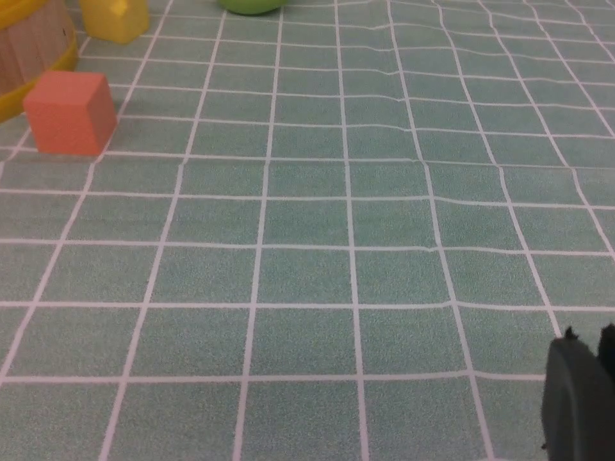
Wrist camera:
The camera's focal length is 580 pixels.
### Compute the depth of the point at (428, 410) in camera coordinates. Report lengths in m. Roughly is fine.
It's 0.23 meters away.

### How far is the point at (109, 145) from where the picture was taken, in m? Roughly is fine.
0.37 meters.

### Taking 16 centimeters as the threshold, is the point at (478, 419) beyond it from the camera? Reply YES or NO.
YES

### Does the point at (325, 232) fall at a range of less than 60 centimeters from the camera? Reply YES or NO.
YES

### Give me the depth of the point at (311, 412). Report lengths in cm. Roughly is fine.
23 centimeters from the camera.

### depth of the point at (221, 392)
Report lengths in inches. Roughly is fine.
Estimated at 9 inches.

